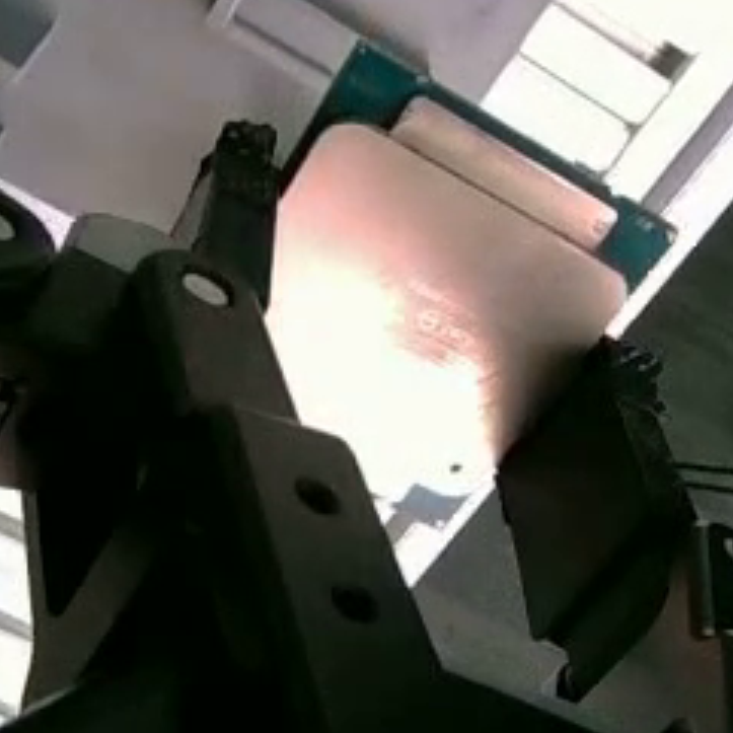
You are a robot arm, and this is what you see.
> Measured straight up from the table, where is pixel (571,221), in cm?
18.8
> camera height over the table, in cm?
31.8
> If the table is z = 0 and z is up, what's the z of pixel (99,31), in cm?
0.0
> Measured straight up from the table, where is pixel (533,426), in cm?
19.0
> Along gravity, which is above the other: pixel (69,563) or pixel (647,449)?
pixel (69,563)
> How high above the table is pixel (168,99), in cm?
0.0
